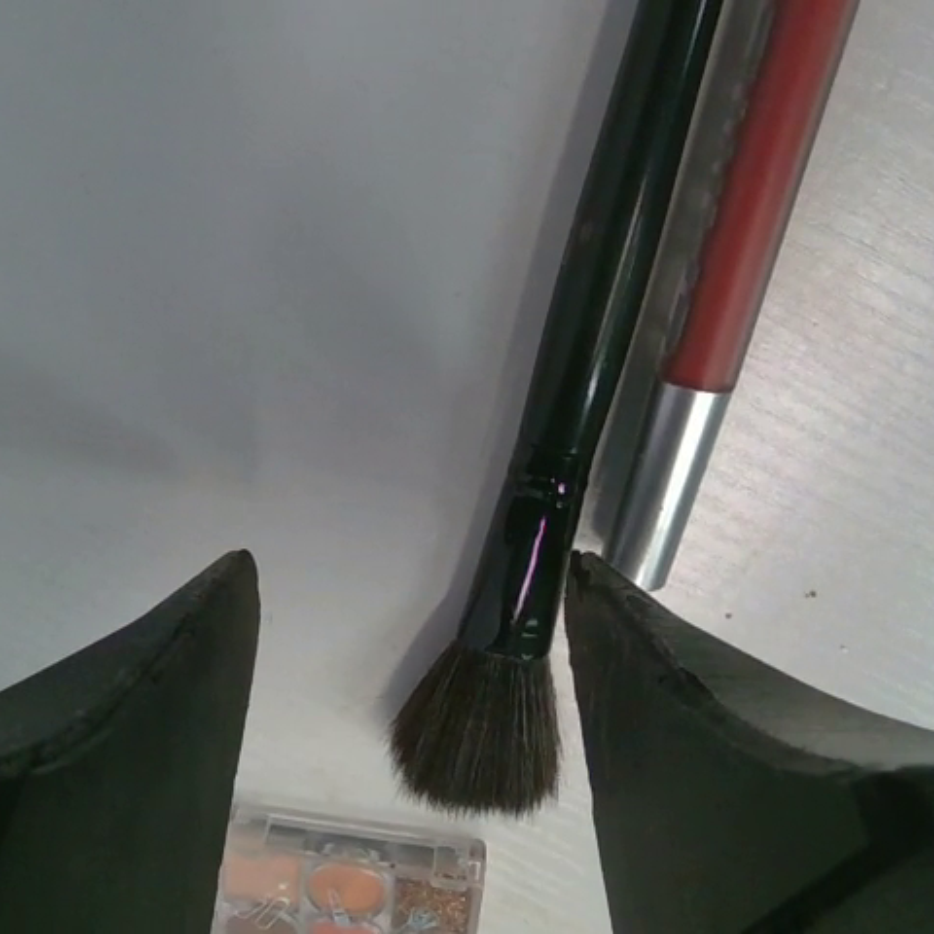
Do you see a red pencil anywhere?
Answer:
Yes.
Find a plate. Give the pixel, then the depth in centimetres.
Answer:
No plate in view, so I can't say.
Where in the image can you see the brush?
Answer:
[555, 419]
